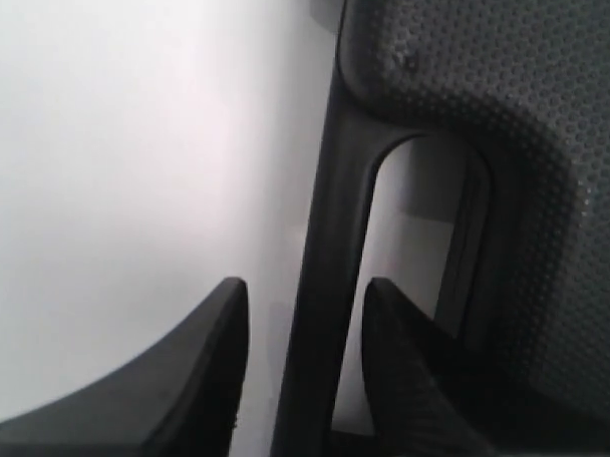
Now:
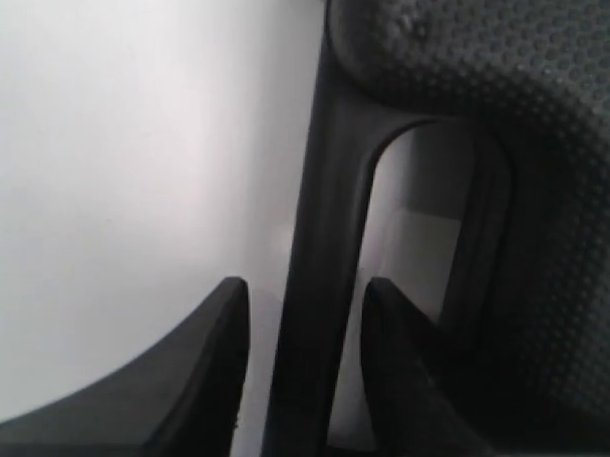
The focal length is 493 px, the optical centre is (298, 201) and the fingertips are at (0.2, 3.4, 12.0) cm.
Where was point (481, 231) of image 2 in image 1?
[468, 229]
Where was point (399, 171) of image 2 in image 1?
[399, 178]
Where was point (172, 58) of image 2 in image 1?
[198, 78]
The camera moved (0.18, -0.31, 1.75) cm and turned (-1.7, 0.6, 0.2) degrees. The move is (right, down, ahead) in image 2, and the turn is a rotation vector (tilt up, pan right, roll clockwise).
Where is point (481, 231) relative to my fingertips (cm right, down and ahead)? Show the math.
Same point in image 1: (468, 229)
Lens distortion: small
Corrected for the turn = (468, 229) rotated by (1.7, -0.6, -0.2) degrees = (462, 214)
Parallax in x = 462 - 481 = -19 px
Pixels from centre = 462 - 298 = 164 px
Depth = (focal length * move right - pixels from centre * move ahead) / parallax = (493 * 0.18 - 164 * 1.75) / (-19) = (88.74 - 287) / (-19) = -198.26 / (-19) = 10.4 cm
Right of the camera = (x - centre x) * depth / focal length = (481 - 298) * 10.4 / 493 = 3.9 cm
Down from the camera = (y - centre y) * depth / focal length = (231 - 201) * 10.4 / 493 = 0.6 cm
Offset = (right, down, depth) - fingertips = (3.9, 0.6, 10.4) - (0.2, 3.4, 12.0) = (3.7, -2.8, -1.6) cm
Between the fingers? no
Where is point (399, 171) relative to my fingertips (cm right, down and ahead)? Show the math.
Same point in image 1: (399, 178)
Lens distortion: small
Corrected for the turn = (399, 178) rotated by (1.7, -0.6, -0.2) degrees = (394, 163)
Parallax in y = 163 - 171 = -8 px, too small to triangulate
Depth: about 13.4 cm
Right of the camera = (x - centre x) * depth / focal length = (399 - 298) * 13.4 / 493 = 2.7 cm
Down from the camera = (y - centre y) * depth / focal length = (171 - 201) * 13.4 / 493 = -0.8 cm
Offset = (right, down, depth) - fingertips = (2.7, -0.8, 13.4) - (0.2, 3.4, 12.0) = (2.5, -4.2, 1.4) cm
Between the fingers? no
